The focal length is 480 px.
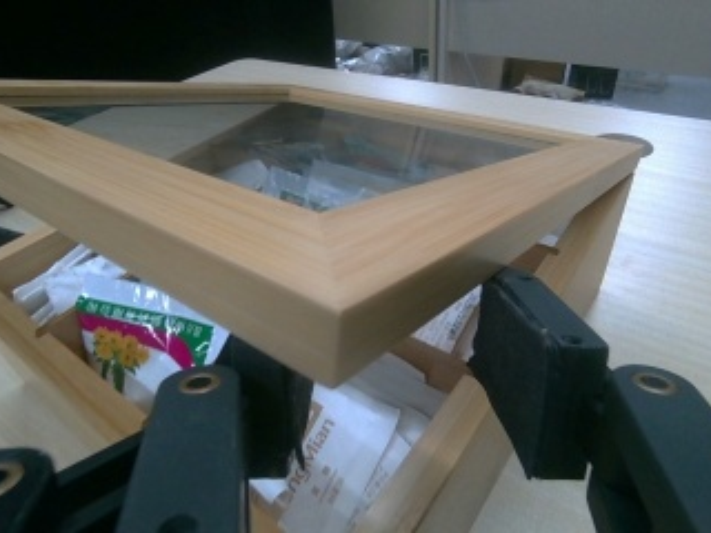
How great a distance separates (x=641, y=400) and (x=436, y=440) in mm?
58

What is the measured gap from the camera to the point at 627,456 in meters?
0.062

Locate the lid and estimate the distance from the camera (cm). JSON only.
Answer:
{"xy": [249, 236], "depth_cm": 7.3}

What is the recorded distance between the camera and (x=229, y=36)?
1.141 m

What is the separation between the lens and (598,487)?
70 mm

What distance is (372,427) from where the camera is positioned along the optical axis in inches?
6.92

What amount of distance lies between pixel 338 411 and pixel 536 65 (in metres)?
2.170

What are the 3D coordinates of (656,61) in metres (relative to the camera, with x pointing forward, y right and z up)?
(1.348, 0.843, 0.576)

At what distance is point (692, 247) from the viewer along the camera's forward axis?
297 mm

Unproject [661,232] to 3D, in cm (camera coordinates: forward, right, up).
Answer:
(31.1, 19.7, 2.2)

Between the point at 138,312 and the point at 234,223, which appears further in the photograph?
the point at 138,312

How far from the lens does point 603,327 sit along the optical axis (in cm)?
25.2

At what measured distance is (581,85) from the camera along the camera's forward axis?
6.515 feet

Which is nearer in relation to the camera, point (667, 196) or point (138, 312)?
point (138, 312)

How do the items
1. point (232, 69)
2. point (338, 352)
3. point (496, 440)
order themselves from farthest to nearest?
1. point (232, 69)
2. point (496, 440)
3. point (338, 352)

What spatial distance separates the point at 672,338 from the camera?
243mm

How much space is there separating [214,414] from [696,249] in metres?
0.325

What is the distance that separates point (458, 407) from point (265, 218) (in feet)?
0.249
